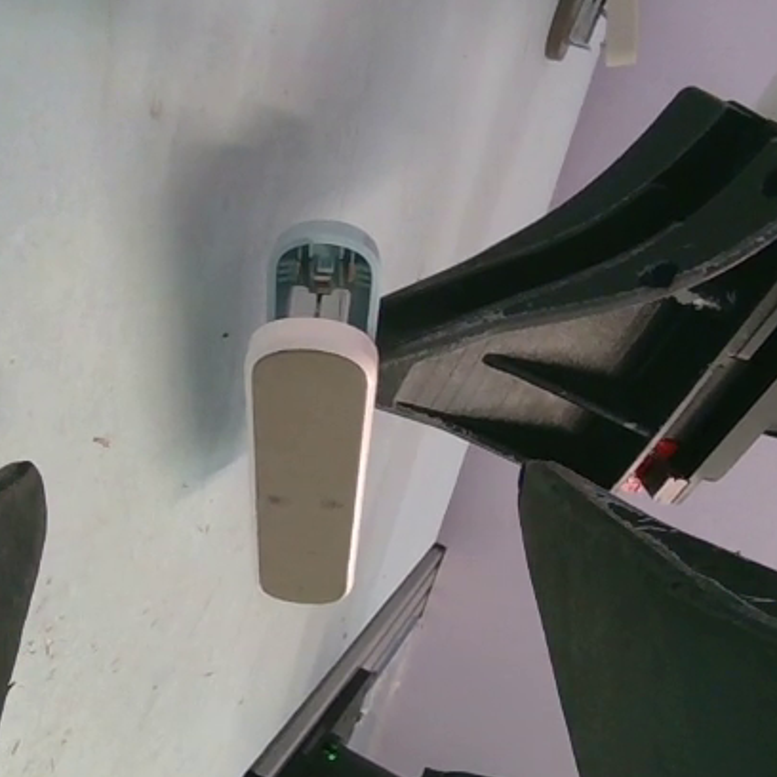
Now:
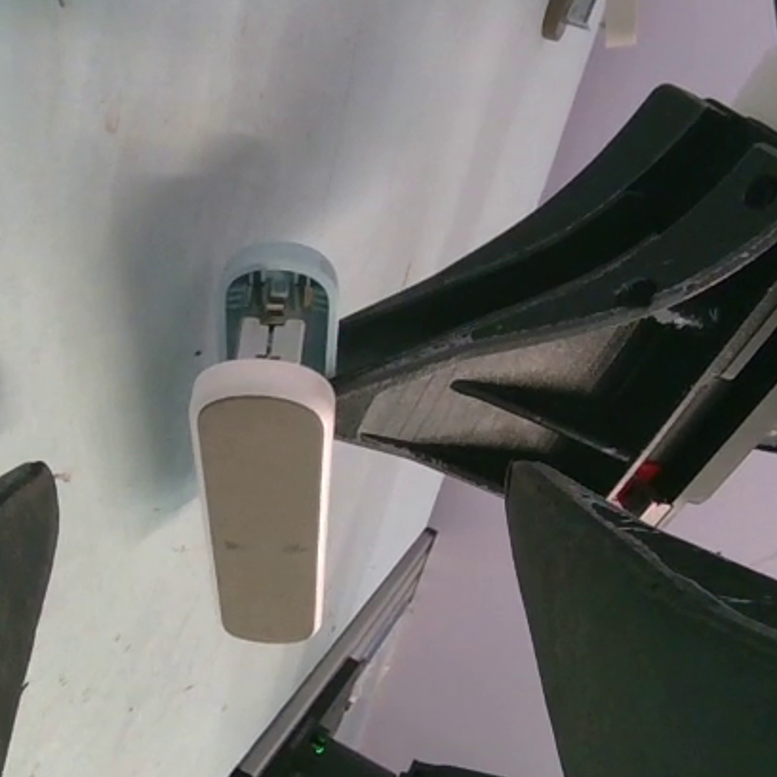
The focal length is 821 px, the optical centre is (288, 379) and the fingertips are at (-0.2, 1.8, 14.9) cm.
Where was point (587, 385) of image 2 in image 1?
[610, 364]
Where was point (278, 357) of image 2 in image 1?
[327, 318]
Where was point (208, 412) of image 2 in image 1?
[262, 365]
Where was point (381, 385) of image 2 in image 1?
[418, 356]
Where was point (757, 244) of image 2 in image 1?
[772, 229]
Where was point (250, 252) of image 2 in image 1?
[299, 228]
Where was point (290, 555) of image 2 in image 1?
[328, 511]
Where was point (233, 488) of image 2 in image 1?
[279, 440]
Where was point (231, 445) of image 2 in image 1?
[280, 397]
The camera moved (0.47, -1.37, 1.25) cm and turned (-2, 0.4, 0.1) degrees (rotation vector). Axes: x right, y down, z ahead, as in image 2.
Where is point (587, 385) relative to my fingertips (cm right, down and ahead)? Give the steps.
Same point in image 1: (610, 364)
Lens distortion: small
With the camera's turn undone = (610, 364) rotated by (2, -0.4, -0.1) degrees = (604, 335)
Parallax in y = 335 − 385 = -50 px
Pixels from centre = 335 − 379 = -44 px
Depth = (focal length × move down − pixels from centre × move ahead) / parallax = (821 × (-1.37) − (-44) × 1.25) / (-50) = (-1124.77 − (-55)) / (-50) = -1069.77 / (-50) = 21.4 cm
Right of the camera = (x − centre x) × depth / focal length = (587 − 288) × 21.4 / 821 = 7.8 cm
Down from the camera = (y − centre y) × depth / focal length = (385 − 379) × 21.4 / 821 = 0.2 cm
Offset = (right, down, depth) − fingertips = (7.8, 0.2, 21.4) − (-0.2, 1.8, 14.9) = (8.0, -1.6, 6.5) cm
Between the fingers? no
